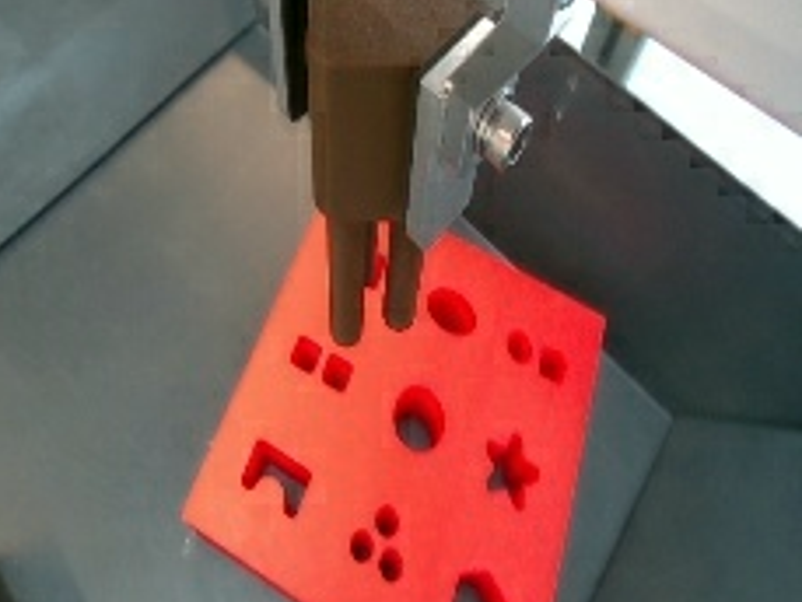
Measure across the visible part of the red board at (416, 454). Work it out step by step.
Physical size ≈ 23.0 cm
Endpoints: (242, 376), (565, 521)
Apparent size = √((565 − 242)² + (521 − 376)²) = 354 px
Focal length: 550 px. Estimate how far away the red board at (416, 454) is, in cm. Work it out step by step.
Depth = focal length × physical size ÷ apparent size = 550 × 23.0 ÷ 354 = 35.7 cm
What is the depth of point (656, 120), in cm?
36.4
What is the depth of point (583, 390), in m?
0.391
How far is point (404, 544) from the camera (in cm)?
34.9
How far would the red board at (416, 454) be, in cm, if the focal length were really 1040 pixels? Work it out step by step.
Depth = focal length × physical size ÷ apparent size = 1040 × 23.0 ÷ 354 = 67.6 cm
